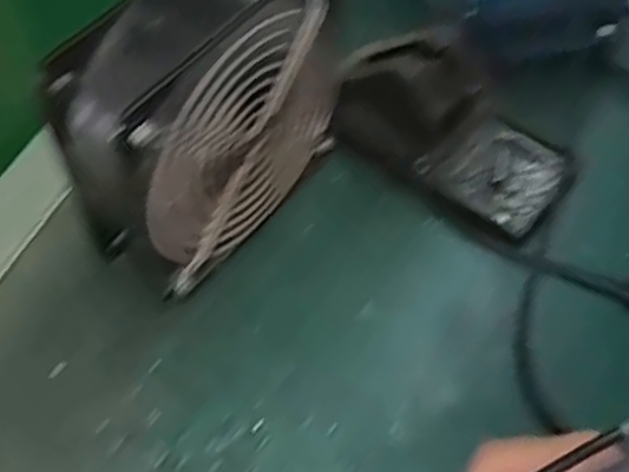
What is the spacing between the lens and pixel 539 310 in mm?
462

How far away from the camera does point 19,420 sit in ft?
1.32

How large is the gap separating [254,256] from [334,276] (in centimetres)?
4.4

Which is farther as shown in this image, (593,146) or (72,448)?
(593,146)

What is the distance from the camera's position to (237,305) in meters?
0.43

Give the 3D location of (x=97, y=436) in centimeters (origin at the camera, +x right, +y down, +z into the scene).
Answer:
(-10.3, 9.5, 40.0)

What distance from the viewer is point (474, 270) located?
1.487ft

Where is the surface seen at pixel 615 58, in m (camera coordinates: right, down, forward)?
(0.180, -0.106, 0.485)

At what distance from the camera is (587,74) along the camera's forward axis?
0.51m

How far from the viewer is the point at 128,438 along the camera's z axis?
40.0cm

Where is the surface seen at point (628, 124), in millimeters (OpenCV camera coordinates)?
(203, -72, 526)

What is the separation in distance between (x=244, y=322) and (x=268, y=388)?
0.04 m

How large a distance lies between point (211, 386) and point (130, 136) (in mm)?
149

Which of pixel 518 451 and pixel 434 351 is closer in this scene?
pixel 518 451

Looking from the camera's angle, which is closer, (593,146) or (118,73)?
(118,73)

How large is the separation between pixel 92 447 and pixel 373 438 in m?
0.13

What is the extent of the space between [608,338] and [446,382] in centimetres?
10.1

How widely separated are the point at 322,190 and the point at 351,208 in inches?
0.72

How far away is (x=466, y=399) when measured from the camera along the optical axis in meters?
0.42

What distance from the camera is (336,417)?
40.6 centimetres

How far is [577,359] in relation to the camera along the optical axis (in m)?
0.47

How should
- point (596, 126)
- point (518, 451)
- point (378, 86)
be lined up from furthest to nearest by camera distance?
1. point (596, 126)
2. point (378, 86)
3. point (518, 451)

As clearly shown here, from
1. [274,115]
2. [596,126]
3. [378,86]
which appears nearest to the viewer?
[274,115]
